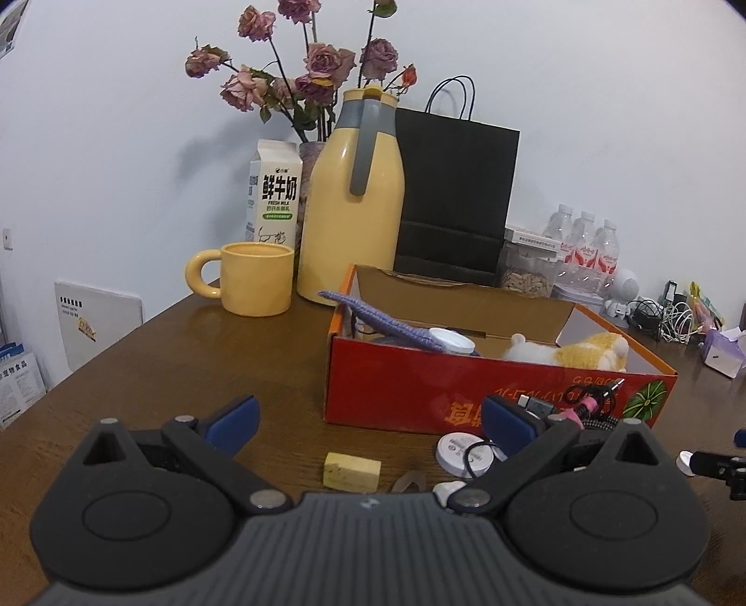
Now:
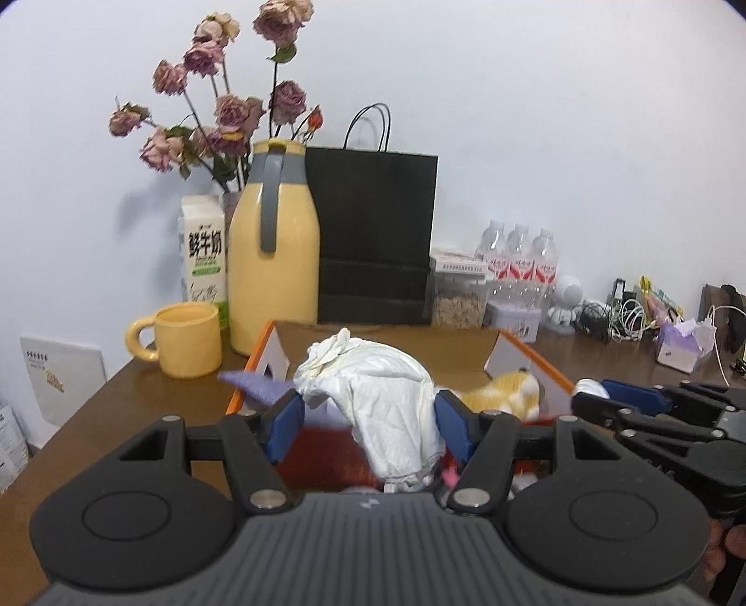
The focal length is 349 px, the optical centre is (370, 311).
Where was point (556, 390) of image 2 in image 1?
[638, 361]
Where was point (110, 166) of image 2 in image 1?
[175, 112]
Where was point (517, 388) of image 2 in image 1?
[610, 345]
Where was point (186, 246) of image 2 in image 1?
[259, 188]
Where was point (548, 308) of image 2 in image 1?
[605, 300]
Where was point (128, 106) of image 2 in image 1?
[208, 48]
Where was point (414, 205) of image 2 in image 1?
[494, 176]
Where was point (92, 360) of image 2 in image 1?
[130, 308]
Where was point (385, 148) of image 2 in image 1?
[468, 118]
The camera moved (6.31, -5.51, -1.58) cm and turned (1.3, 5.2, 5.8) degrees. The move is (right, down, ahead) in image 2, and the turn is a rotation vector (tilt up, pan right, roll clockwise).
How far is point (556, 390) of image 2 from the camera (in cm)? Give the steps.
Same point in image 1: (638, 361)
Lens distortion: too large to triangulate
Depth ≈ 34.1 cm
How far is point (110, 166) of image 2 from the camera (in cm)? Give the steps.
Same point in image 1: (175, 112)
Lens distortion: too large to triangulate
Depth ≈ 61.1 cm
